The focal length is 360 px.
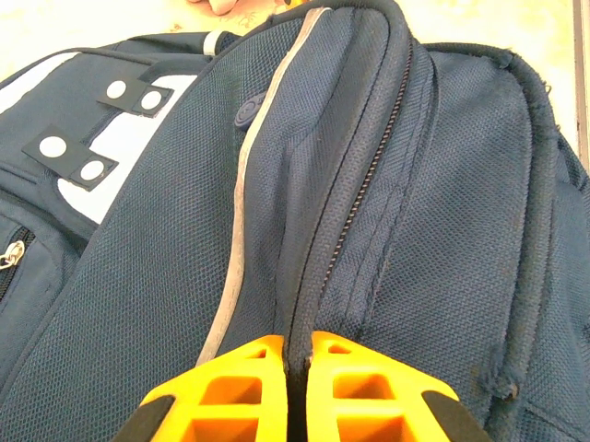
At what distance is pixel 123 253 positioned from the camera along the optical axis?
0.456 feet

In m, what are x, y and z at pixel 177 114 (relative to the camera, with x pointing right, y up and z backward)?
(-0.048, 0.044, -0.150)

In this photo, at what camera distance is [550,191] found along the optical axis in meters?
0.106

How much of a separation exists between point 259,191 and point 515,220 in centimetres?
7.7

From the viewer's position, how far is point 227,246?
0.414 ft

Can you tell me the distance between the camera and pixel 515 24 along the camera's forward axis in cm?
39.1

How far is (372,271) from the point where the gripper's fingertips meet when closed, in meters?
0.030

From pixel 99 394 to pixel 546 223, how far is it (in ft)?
0.497

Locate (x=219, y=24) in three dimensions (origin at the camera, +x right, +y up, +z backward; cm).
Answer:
(-8.8, 24.0, -43.8)

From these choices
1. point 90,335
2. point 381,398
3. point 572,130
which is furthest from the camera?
point 572,130

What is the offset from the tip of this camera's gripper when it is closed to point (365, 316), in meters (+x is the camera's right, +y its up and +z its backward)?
(0.018, 0.008, -0.006)

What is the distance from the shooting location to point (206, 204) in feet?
0.437

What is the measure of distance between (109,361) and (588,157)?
1.221ft

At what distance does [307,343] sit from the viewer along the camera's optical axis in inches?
3.16

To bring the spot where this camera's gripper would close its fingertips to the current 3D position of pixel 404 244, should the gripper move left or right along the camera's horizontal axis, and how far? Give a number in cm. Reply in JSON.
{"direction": "right", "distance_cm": 3.1}

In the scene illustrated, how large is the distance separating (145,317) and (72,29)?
1.607 feet

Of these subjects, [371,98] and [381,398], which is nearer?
[381,398]

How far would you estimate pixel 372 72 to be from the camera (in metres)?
0.098

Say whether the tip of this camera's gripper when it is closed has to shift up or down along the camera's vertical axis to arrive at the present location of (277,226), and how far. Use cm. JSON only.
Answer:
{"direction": "up", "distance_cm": 3.3}

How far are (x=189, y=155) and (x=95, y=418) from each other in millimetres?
99

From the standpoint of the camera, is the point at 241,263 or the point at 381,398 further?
the point at 241,263

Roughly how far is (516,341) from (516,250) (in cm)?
2.5

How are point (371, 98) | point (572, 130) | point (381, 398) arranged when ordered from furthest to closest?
point (572, 130) > point (371, 98) > point (381, 398)

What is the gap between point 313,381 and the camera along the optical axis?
6.7 cm

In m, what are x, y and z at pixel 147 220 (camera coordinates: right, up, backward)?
(-0.056, 0.000, -0.140)

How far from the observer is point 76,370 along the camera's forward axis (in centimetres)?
12.6

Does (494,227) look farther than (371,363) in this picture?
Yes
